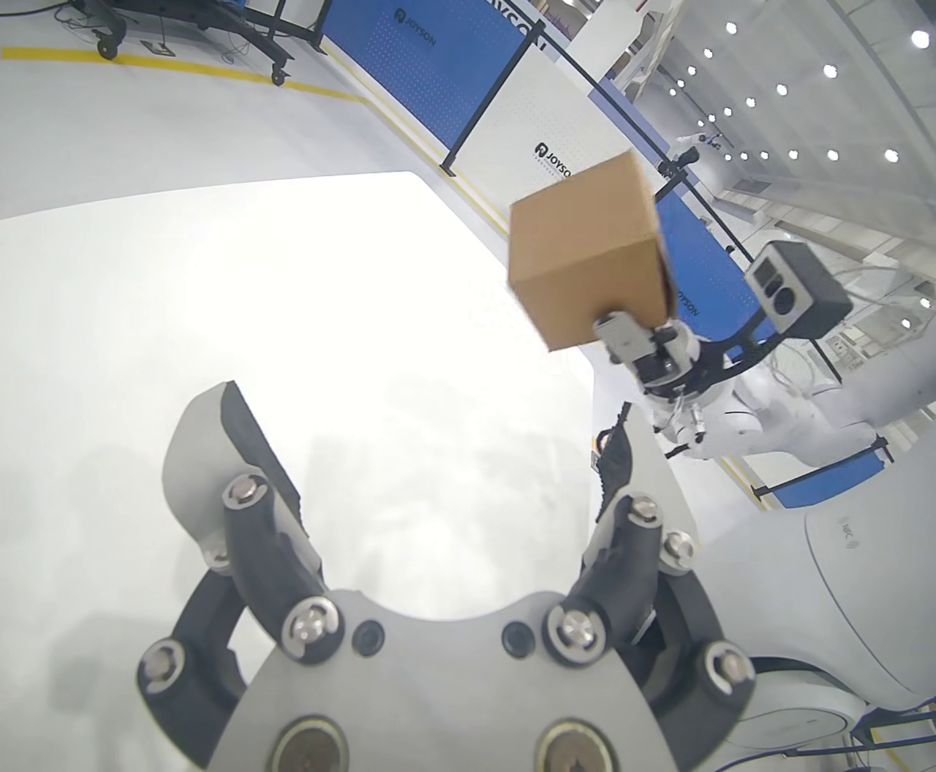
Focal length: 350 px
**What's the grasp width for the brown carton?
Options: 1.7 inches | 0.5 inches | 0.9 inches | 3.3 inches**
3.3 inches

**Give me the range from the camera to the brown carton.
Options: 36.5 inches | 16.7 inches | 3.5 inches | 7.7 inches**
7.7 inches

